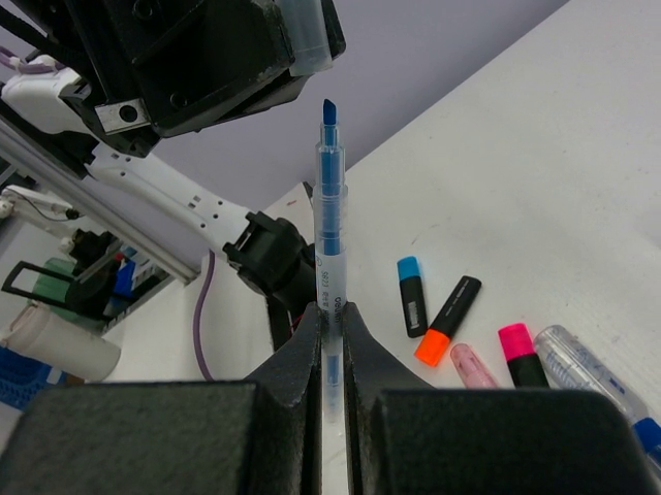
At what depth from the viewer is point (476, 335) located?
405 millimetres

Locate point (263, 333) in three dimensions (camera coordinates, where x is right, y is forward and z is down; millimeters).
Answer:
(-110, 598, 118)

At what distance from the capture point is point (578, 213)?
41.9 cm

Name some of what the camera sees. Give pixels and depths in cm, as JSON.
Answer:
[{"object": "blue pen", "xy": [328, 206], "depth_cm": 11.4}]

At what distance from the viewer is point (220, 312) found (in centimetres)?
69.7

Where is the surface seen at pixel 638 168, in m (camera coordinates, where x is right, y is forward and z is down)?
(0.307, 0.411, -0.087)

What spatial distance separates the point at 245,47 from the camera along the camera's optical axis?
96 mm

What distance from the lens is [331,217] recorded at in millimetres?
116

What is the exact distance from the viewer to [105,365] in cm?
79.2

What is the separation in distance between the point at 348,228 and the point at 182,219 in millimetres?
260

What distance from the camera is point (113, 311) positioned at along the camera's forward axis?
201.8 centimetres

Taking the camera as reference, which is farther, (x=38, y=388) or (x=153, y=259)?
(x=38, y=388)

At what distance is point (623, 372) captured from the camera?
0.315 meters

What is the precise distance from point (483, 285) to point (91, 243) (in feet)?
4.693

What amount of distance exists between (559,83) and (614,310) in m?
0.362

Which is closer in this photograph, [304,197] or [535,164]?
[535,164]

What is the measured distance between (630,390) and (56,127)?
54.7cm

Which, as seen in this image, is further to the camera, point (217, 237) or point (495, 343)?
point (217, 237)
